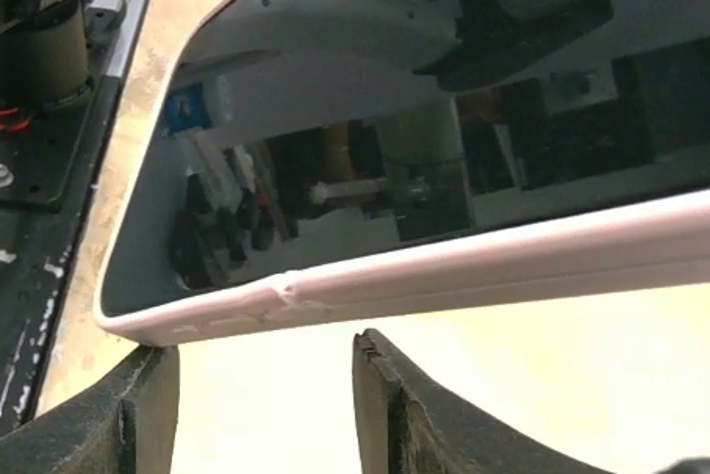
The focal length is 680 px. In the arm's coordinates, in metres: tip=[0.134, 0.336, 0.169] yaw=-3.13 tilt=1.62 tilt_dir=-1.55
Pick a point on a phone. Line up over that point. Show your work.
Phone: at (598, 108)
Spot straight below the gripper: (265, 341)
Offset right in the image ≈ 0.024 m
Offset up in the image ≈ -0.034 m, ignoring height (the point only appears above the landing spot because of the viewpoint)
Image right, in the arm's axes = (cos(yaw), sin(yaw)) = (cos(-3.13), sin(-3.13)) = (-1.000, -0.012)
Image up, in the arm's axes = (-sin(yaw), cos(yaw)) = (0.012, -1.000)
Move = offset right · image right + offset up · image up = 0.024 · (-1.000, -0.012) + (-0.034) · (0.012, -1.000) = (-0.024, 0.034) m
Target = tip + move = (0.134, 0.336) + (-0.024, 0.034) = (0.110, 0.370) m
Length of the move = √((-0.024)² + 0.034²) = 0.042 m
Lined up before moving (within 0.02 m)? 0.042 ≥ 0.02, so no
